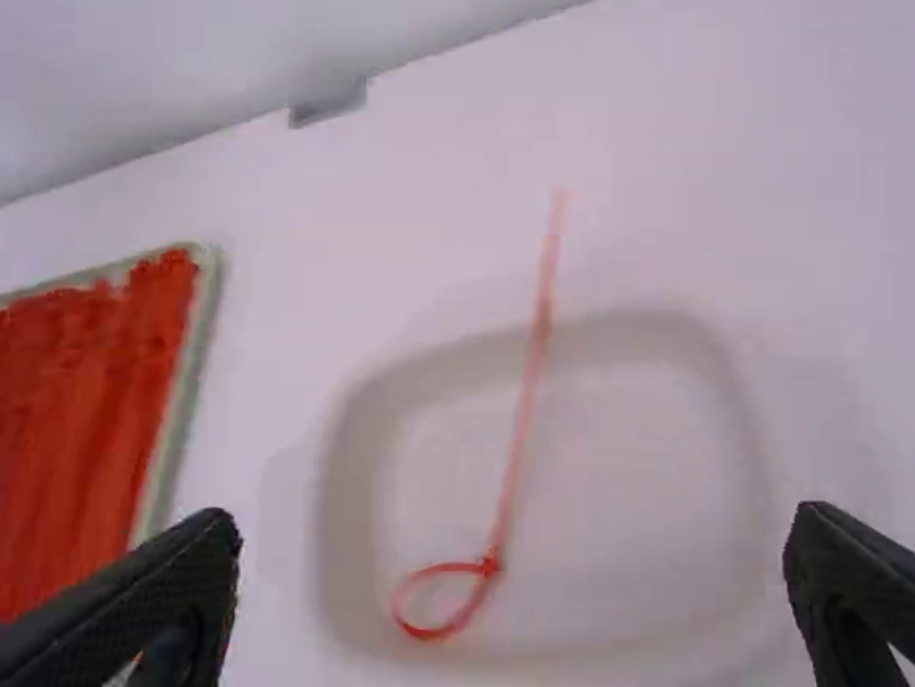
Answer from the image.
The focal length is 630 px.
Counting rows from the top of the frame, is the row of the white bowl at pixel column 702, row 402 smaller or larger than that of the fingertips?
smaller
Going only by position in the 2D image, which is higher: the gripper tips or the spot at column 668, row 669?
the gripper tips
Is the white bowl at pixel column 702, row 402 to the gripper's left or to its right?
right
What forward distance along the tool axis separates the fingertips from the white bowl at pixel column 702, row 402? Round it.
15 centimeters
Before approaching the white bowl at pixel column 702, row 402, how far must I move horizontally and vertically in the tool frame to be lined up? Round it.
8 centimeters to the right / 7 centimeters down
